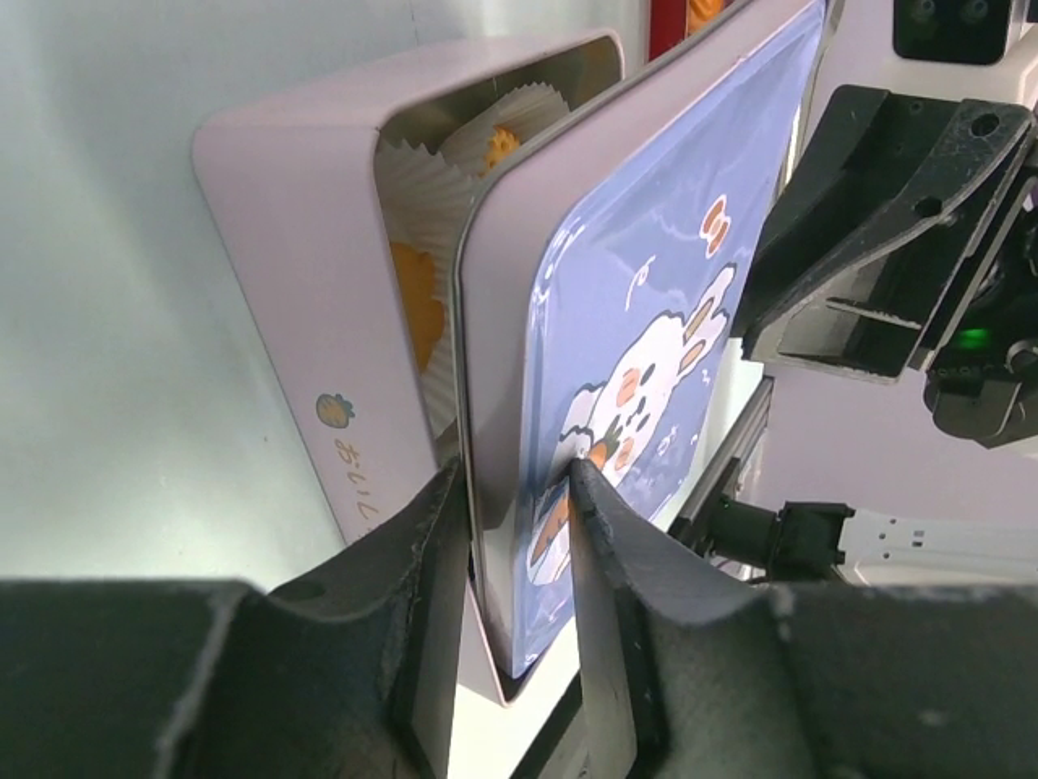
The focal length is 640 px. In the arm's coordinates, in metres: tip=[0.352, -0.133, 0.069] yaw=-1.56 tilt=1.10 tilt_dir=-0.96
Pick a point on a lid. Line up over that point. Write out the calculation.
Lid: at (607, 247)
Spot straight below the gripper: (333, 418)
Error right in the picture ≈ -0.009 m (measured parallel to the ground, though from here the point appears right of the landing spot)
Error up in the picture ≈ 0.054 m
Picture right, in the arm's axes = (cos(yaw), sin(yaw)) = (cos(-1.56), sin(-1.56)) = (0.011, -1.000)
Picture up, in the arm's axes = (-sin(yaw), cos(yaw)) = (1.000, 0.011)
Move = error right × picture right + error up × picture up = -0.009 × (0.011, -1.000) + 0.054 × (1.000, 0.011) = (0.054, 0.010) m
New position = tip + move = (0.352, -0.133) + (0.054, 0.010) = (0.406, -0.123) m
Distance to move = √(0.054² + 0.010²) = 0.055 m
Lined up to begin with (within 0.02 m)? 0.055 ≥ 0.02, so no
